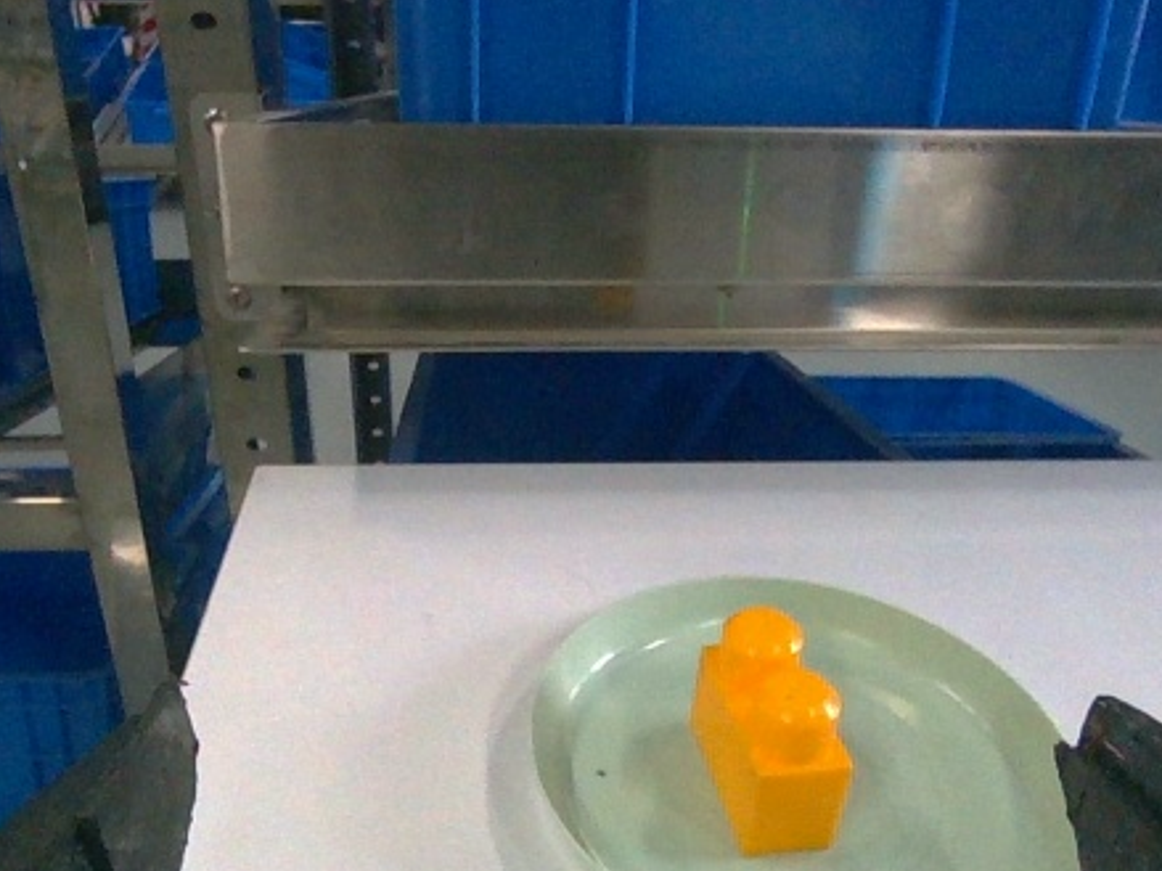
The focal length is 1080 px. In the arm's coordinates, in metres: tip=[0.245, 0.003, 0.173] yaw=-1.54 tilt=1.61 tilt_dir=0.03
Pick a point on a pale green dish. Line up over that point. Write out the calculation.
Pale green dish: pixel (948, 861)
Going straight down, the gripper lands: below the picture
Offset right in the picture: about 0.123 m
Offset up in the picture: about 0.165 m
Picture right, in the arm's axes = (cos(yaw), sin(yaw)) = (cos(-1.54), sin(-1.54)) = (0.031, -1.000)
Picture up, in the arm's axes = (-sin(yaw), cos(yaw)) = (1.000, 0.031)
Move = offset right * picture right + offset up * picture up = 0.123 * (0.031, -1.000) + 0.165 * (1.000, 0.031) = (0.169, -0.118) m
Goal = tip + move = (0.245, 0.003) + (0.169, -0.118) = (0.414, -0.115) m
Distance to move = sqrt(0.169^2 + (-0.118)^2) = 0.206 m
Lined up to begin with (within 0.02 m)? 0.206 >= 0.02, so no
